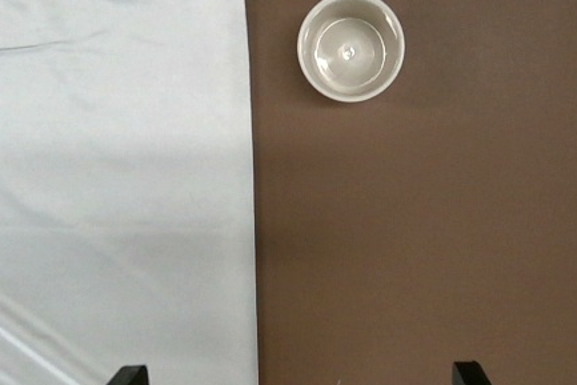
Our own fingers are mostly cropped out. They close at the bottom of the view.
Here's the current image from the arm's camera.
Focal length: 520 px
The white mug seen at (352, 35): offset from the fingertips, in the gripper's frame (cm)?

Right by 3.1 cm; up by 16.8 cm; forward by 38.6 cm.

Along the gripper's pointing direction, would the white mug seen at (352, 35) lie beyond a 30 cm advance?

Yes.

